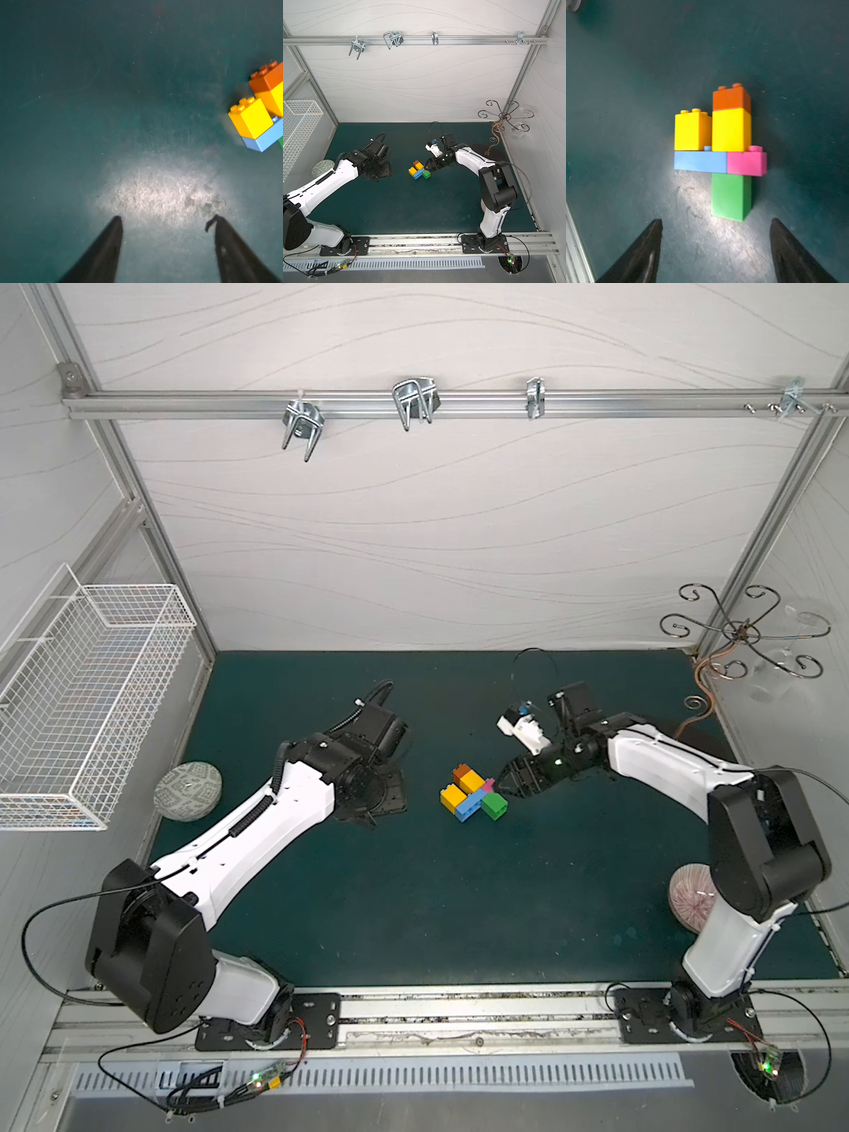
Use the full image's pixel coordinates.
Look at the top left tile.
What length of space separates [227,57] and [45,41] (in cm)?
22.8

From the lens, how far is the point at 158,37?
0.654ft

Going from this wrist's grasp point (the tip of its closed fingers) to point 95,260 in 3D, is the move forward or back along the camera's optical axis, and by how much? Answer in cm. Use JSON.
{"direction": "back", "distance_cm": 2.7}

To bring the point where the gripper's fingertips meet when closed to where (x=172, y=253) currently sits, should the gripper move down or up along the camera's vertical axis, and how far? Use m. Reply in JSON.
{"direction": "down", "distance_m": 0.109}

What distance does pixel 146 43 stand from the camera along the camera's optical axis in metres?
0.201

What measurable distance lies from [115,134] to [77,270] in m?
0.161

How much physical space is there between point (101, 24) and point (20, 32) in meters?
0.091

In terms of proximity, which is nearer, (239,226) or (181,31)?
(181,31)

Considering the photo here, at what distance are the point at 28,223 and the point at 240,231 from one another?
0.302 meters

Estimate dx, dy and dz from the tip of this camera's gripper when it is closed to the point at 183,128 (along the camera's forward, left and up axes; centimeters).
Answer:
(11.8, -4.2, 6.6)

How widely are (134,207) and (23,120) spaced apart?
0.173m

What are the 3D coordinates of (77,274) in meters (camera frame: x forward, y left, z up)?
(0.065, 0.023, -0.046)

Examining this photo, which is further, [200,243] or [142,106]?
[200,243]

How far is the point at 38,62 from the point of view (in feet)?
0.689

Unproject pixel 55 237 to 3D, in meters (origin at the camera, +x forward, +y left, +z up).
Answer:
(0.239, 0.112, -0.120)

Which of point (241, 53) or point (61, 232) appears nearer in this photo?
point (241, 53)

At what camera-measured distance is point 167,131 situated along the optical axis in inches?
8.42

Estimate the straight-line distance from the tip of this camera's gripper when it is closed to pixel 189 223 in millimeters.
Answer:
161

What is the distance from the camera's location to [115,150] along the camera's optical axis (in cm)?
22.0

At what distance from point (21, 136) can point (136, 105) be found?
0.144 m

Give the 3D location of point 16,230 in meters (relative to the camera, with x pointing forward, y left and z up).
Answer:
(0.239, 0.158, -0.108)

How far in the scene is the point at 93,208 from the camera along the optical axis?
23.2 centimetres

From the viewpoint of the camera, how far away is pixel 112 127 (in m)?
0.216

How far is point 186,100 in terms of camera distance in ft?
0.680

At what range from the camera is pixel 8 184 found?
23.1 cm
